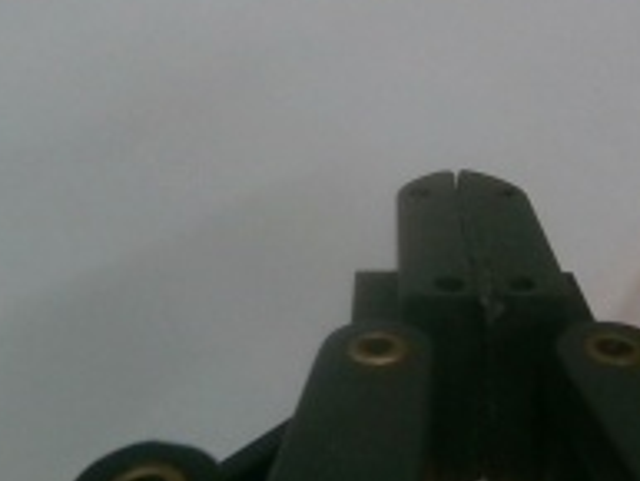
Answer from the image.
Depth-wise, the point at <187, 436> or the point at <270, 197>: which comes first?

The point at <187, 436>

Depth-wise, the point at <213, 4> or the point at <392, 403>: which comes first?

The point at <392, 403>

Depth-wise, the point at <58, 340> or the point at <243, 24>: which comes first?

The point at <58, 340>

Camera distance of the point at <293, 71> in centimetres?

Approx. 21.0 centimetres

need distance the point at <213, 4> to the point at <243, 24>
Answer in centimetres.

Approx. 1.2 centimetres

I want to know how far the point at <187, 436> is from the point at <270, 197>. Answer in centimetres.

Approx. 6.2 centimetres

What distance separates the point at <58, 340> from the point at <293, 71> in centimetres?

Approx. 9.9 centimetres

